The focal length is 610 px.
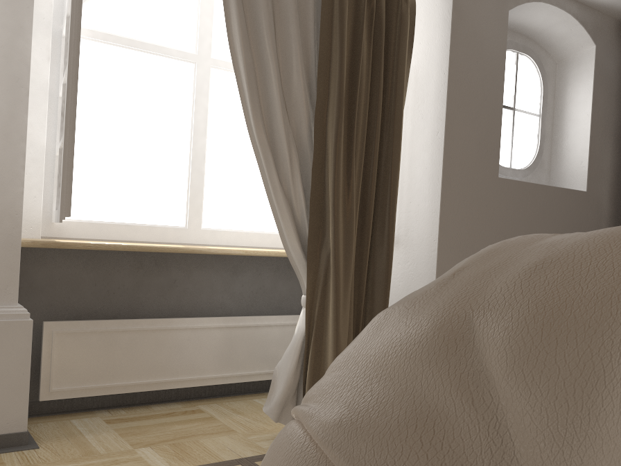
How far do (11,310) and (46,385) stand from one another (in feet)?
1.69

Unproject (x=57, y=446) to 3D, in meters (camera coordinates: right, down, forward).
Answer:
(-0.99, 0.84, 2.38)

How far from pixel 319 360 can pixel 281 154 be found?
0.90 metres

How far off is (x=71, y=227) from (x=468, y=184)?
1.95 m

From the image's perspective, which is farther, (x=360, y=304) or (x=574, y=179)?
(x=574, y=179)

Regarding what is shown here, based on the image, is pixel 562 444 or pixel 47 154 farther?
pixel 47 154

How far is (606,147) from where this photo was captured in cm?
376

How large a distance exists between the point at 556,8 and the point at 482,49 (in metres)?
0.70

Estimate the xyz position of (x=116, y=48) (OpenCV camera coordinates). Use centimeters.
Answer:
(-97, -93, 308)

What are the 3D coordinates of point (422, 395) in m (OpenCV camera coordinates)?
(0.07, 0.10, 0.39)

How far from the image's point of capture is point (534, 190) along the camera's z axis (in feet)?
11.0

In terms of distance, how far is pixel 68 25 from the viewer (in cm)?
257

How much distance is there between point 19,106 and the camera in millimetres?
2356

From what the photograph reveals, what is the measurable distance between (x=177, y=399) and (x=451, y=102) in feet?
6.63

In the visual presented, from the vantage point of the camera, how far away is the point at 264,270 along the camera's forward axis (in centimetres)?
344

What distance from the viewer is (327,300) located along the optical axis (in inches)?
105

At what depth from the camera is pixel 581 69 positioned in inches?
147

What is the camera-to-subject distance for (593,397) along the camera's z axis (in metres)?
0.33

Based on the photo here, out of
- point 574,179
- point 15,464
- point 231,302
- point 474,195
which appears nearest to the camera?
point 15,464

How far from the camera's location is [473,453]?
0.35 m

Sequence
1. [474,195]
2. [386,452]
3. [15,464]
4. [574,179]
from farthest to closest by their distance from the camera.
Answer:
[574,179], [474,195], [15,464], [386,452]

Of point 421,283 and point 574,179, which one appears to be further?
point 574,179

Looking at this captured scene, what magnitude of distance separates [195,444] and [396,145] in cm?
158
